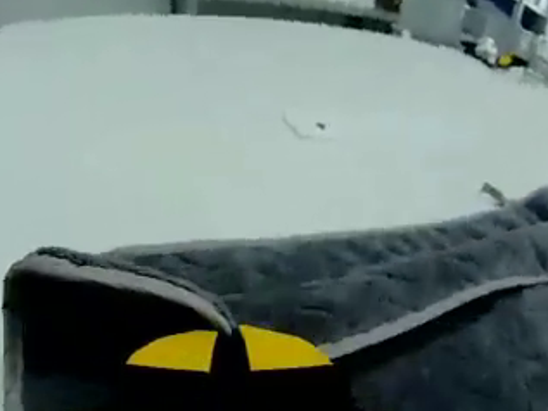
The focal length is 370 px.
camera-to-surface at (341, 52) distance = 0.64 m
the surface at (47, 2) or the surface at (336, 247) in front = The surface at (336, 247)
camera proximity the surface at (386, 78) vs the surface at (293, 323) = The surface at (293, 323)
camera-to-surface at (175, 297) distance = 0.11 m
